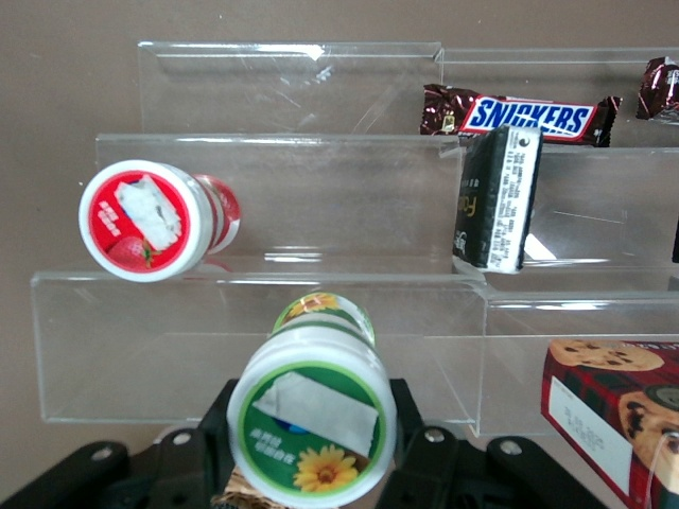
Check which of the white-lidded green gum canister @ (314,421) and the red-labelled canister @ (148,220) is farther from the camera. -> The red-labelled canister
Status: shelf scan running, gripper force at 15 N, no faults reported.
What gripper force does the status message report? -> The reported gripper force is 15 N.
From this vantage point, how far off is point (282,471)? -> 12 cm
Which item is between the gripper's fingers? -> The canister with the yellow flower
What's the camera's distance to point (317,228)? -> 35 cm
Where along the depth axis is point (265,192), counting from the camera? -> 35 cm
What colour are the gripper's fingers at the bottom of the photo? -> The gripper's fingers are black.
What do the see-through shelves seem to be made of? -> They seem to be made of clear plastic.
